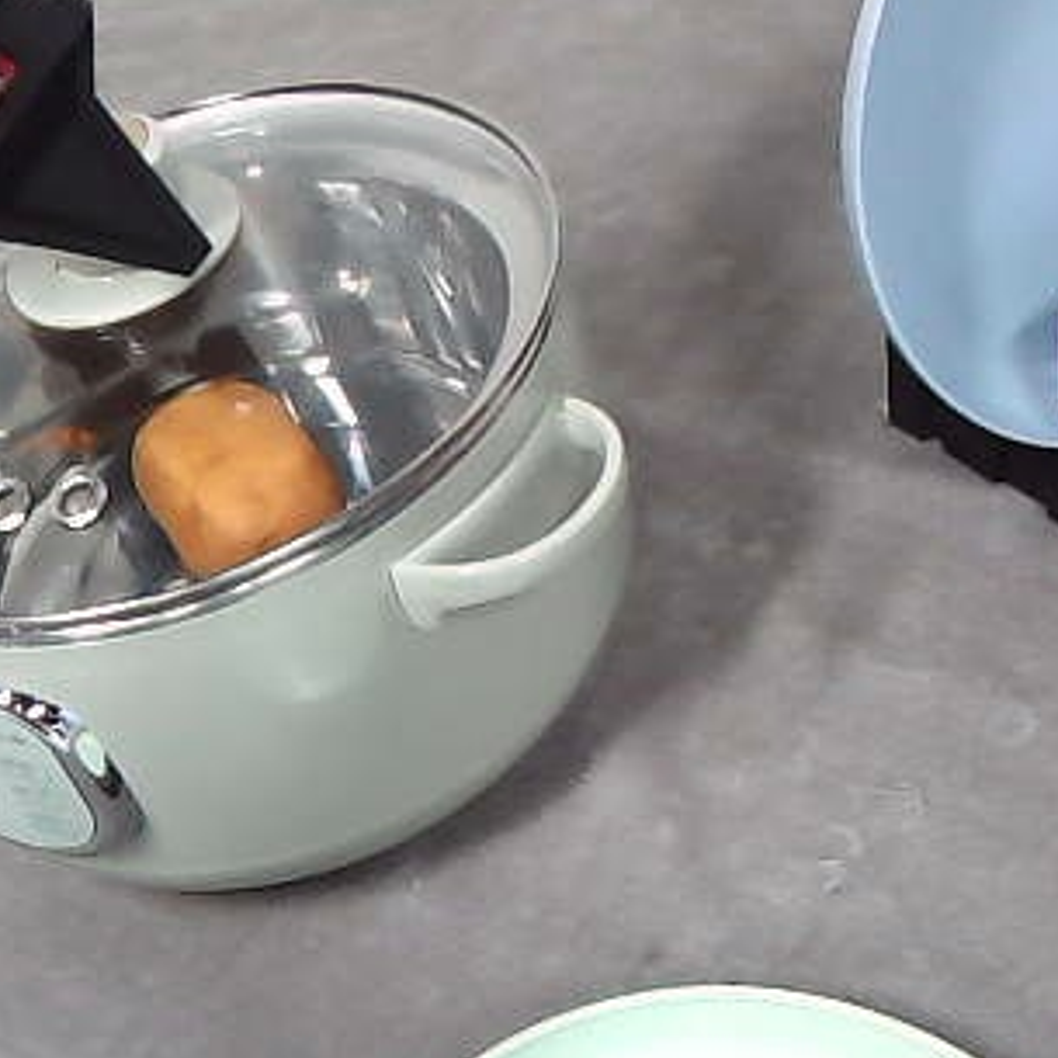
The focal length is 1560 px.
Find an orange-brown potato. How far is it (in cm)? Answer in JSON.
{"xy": [230, 473], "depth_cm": 48.1}
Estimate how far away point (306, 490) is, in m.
0.48
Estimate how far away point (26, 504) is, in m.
0.55
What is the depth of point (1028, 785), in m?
0.45
